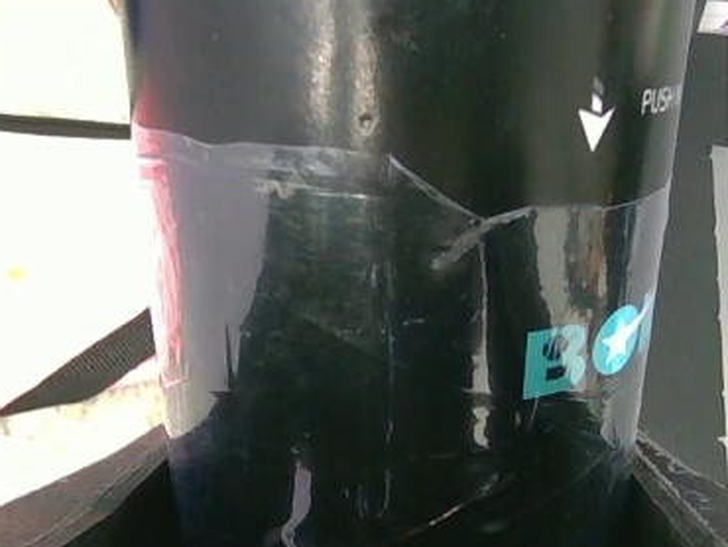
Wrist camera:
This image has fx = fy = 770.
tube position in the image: (408,347)
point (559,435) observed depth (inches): 3.2
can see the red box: false
